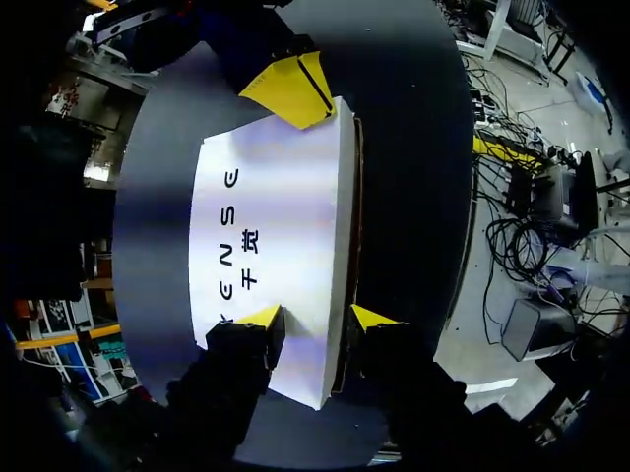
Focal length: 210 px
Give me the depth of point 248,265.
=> 11.7 centimeters
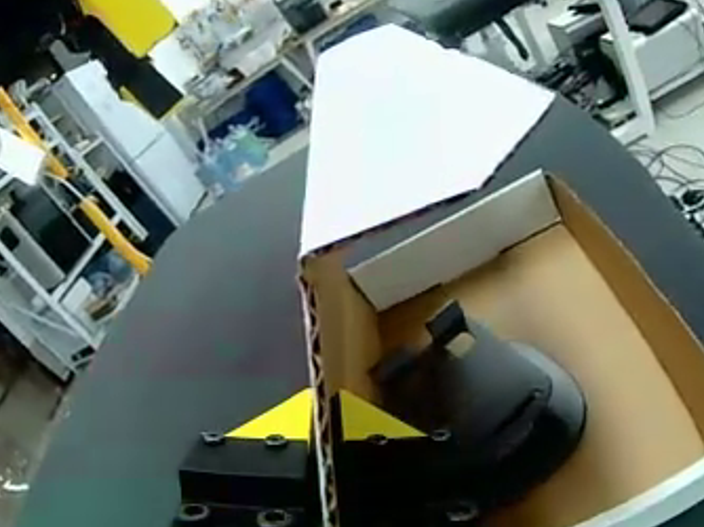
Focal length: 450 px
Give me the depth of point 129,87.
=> 21.2 centimeters
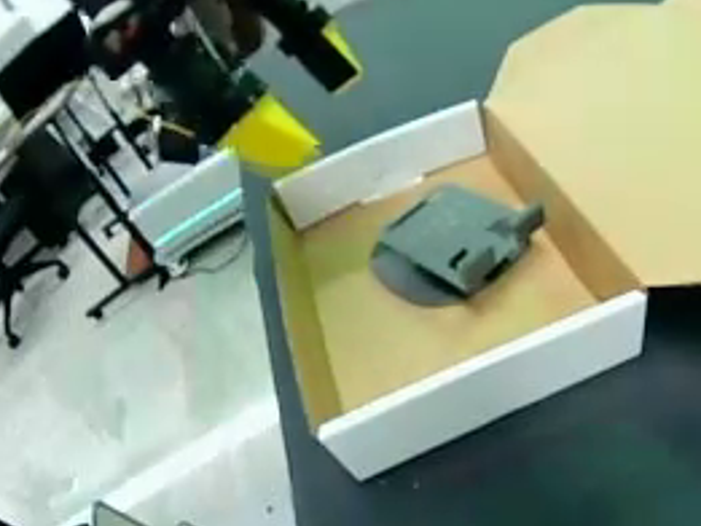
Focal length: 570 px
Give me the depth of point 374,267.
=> 33.0 centimeters
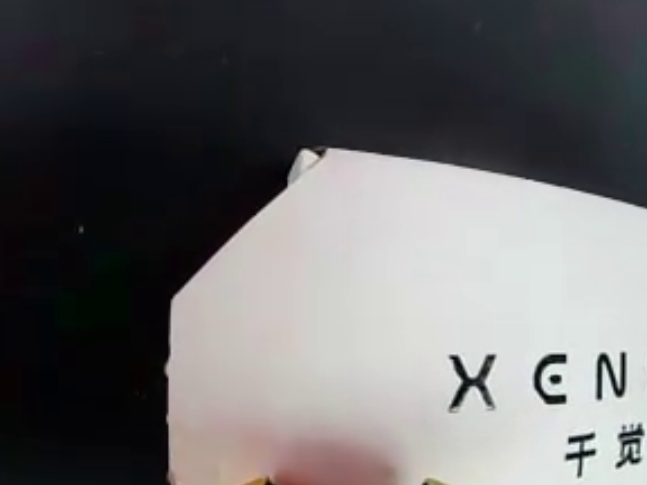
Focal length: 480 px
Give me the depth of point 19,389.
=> 14.1 centimeters
